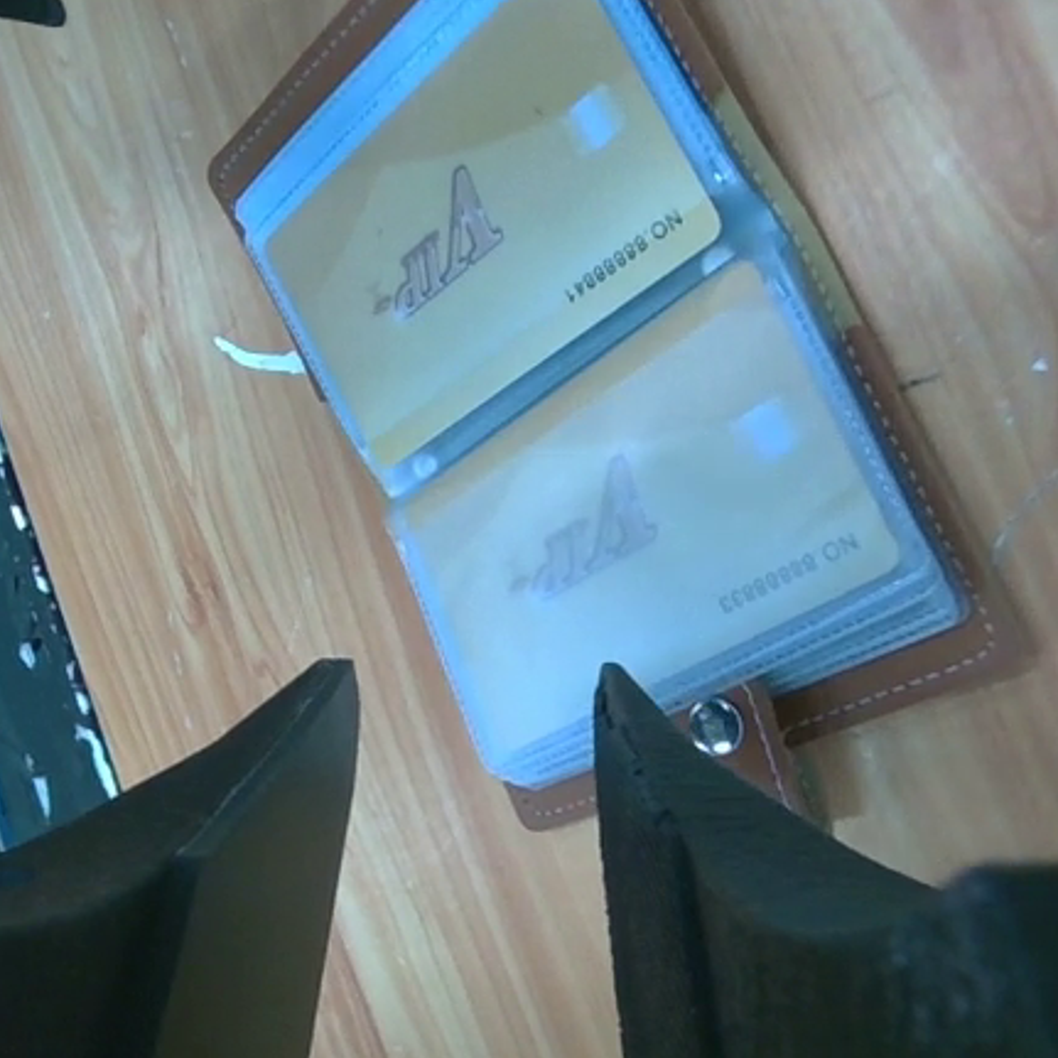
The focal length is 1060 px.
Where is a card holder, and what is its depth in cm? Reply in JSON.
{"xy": [629, 423], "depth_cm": 17.9}
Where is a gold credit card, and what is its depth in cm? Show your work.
Position in the image: (514, 207)
Edge pixels: (400, 105), (566, 342)
Apparent span = sqrt((566 - 400)**2 + (342 - 105)**2) = 289 px
True span ~ 5.4 cm
Depth = focal length * true span / apparent span = 1060 * 5.4 / 289 = 19.8 cm
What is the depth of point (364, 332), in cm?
20.8
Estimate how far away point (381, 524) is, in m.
0.231
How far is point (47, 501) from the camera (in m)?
0.301
